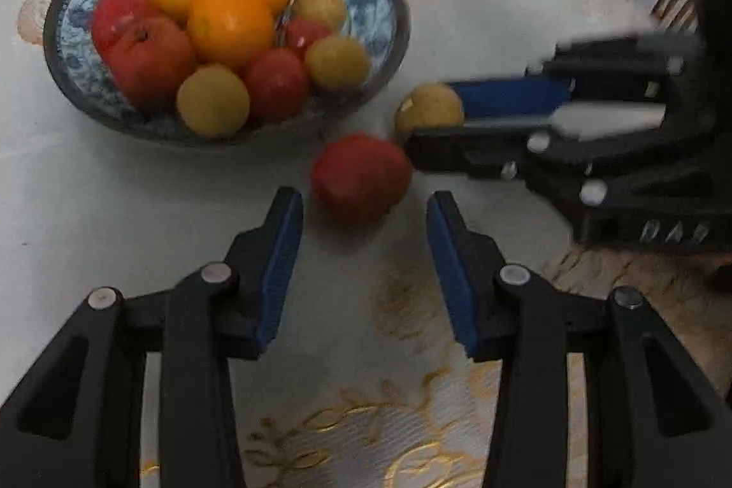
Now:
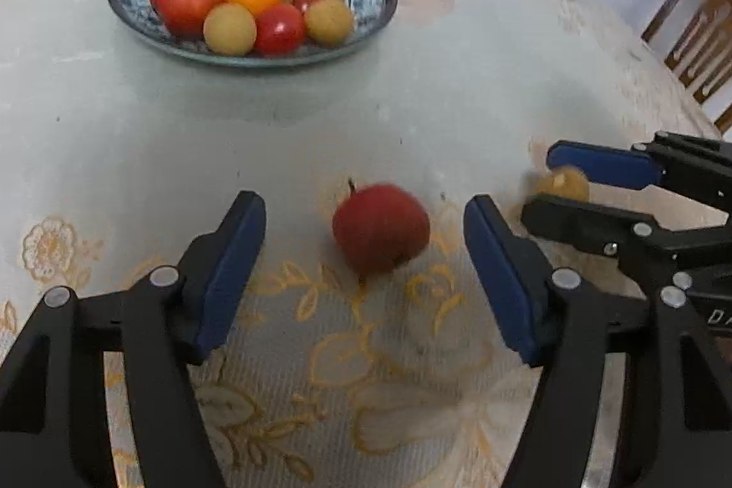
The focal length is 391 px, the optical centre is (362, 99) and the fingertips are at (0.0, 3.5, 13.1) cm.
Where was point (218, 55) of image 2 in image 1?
[202, 139]
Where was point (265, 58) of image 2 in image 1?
[261, 131]
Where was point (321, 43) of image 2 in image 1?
[330, 94]
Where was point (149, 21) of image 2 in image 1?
[104, 86]
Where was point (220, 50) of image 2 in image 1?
[204, 132]
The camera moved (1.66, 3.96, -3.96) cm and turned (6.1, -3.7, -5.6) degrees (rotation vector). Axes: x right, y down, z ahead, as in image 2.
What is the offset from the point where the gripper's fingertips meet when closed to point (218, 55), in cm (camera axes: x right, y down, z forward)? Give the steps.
Match in image 1: (202, 139)
Lens distortion: small
Corrected for the turn = (202, 139) rotated by (-6.1, 3.7, 5.6) degrees = (224, 166)
Disparity in y = 166 - 55 = 111 px
Pixels from centre = 166 - 99 = 67 px
Depth = (focal length * move down - pixels from centre * move ahead) / disparity = (391 * 3.96 - 67 * (-3.96)) / 111 = (1548.36 - (-265.32)) / 111 = 1813.68 / 111 = 16.3 cm
Right of the camera: about -6.4 cm
Down from the camera: about -2.0 cm
From the fingertips = (right, down, depth) - fingertips = (-6.4, -2.0, 16.3) - (0.0, 3.5, 13.1) = (-6.4, -5.5, 3.2) cm
Between the fingers? no
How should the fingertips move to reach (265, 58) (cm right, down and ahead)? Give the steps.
Match in image 1: (261, 131)
Lens distortion: small
Corrected for the turn = (261, 131) rotated by (-6.1, 3.7, 5.6) degrees = (282, 164)
Disparity in y = 164 - 58 = 106 px
Pixels from centre = 164 - 99 = 65 px
Depth = (focal length * move down - pixels from centre * move ahead) / disparity = (391 * 3.96 - 65 * (-3.96)) / 106 = (1548.36 - (-257.4)) / 106 = 1805.76 / 106 = 17.0 cm
Right of the camera: about -4.4 cm
Down from the camera: about -1.8 cm
From the fingertips = (right, down, depth) - fingertips = (-4.4, -1.8, 17.0) - (0.0, 3.5, 13.1) = (-4.4, -5.3, 3.9) cm
Between the fingers? no
